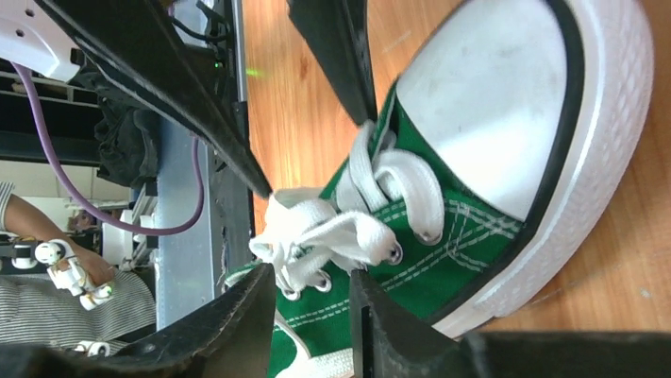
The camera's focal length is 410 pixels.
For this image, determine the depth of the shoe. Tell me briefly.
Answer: Somewhere near 4.8 inches.
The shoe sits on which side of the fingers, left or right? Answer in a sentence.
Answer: I'd say right.
